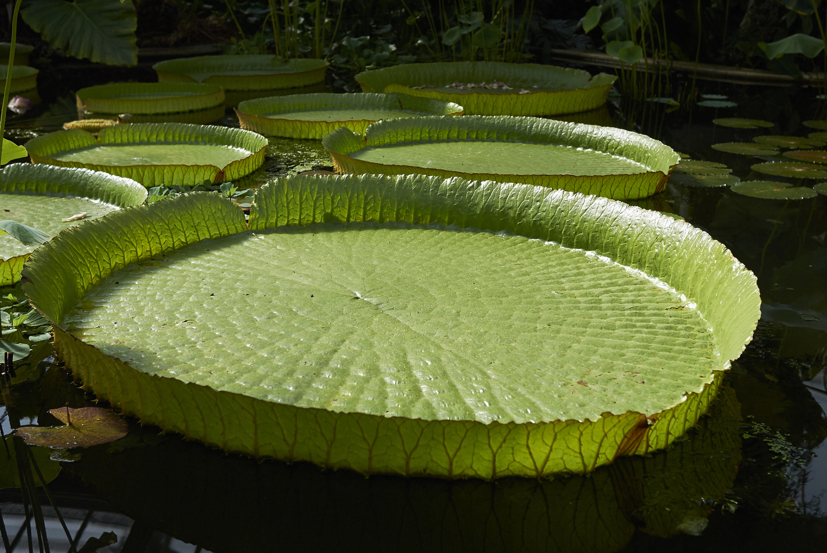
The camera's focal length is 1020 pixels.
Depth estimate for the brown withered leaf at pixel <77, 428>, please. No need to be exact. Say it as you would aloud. Six feet
